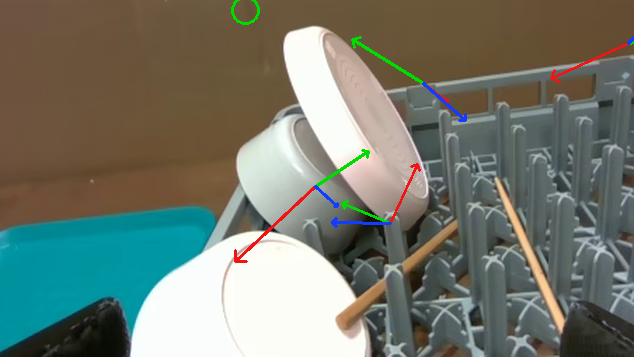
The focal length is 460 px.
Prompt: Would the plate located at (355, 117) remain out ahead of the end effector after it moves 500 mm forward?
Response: Nope

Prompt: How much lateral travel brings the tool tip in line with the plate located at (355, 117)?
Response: Right: 7 mm

